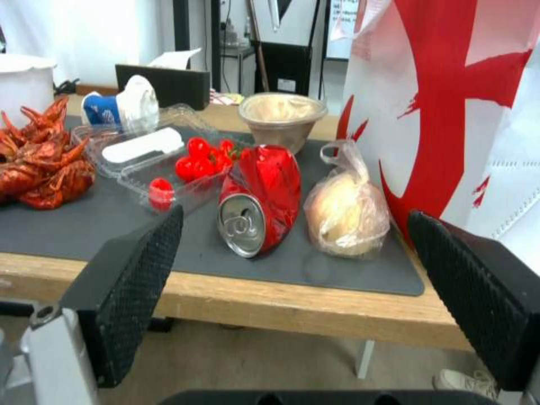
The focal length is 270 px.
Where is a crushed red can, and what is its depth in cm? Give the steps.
Pixel: (244, 224)
Opposite edges: (252, 256), (266, 145)
Span in pixels = √((266 - 252)² + (256 - 145)²) = 112 px
Actual span ≈ 11.7 cm
Depth = focal length · actual span / span in pixels = 270 · 11.7 / 112 = 28.2 cm
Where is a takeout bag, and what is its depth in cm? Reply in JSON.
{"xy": [441, 113], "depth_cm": 25.3}
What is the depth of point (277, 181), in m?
0.322
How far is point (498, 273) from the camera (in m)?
0.077
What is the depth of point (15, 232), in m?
0.280
